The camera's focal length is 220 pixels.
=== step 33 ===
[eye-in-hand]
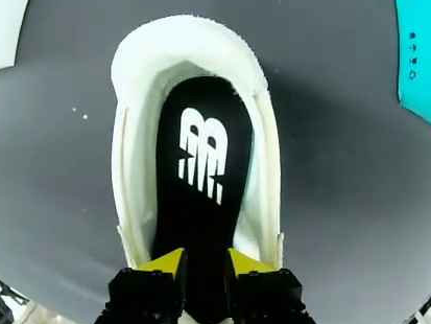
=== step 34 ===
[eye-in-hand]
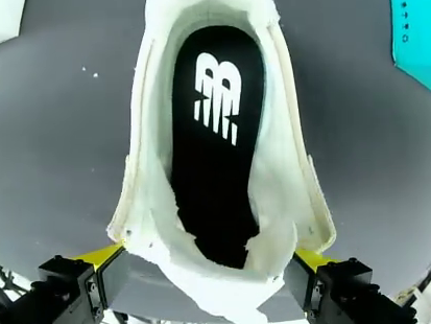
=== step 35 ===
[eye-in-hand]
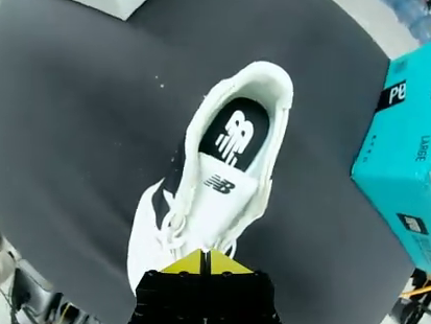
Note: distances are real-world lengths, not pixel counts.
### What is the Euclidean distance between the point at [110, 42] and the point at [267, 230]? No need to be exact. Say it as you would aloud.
three hundred forty-two millimetres

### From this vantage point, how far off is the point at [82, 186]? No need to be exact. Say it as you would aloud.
two hundred fifty millimetres

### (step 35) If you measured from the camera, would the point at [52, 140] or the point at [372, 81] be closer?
the point at [52, 140]

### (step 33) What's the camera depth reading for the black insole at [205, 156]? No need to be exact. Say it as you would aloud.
one hundred thirty-one millimetres

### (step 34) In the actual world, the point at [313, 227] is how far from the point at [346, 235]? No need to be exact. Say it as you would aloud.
one hundred seventy-seven millimetres

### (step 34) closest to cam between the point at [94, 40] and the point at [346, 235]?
the point at [94, 40]

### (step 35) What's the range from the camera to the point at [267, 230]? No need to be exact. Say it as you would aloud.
two hundred eighty millimetres

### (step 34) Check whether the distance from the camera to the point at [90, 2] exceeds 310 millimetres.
nope

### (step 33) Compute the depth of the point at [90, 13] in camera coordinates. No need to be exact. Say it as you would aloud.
one hundred forty-four millimetres

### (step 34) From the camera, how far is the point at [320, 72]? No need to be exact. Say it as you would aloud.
one hundred seventy-one millimetres

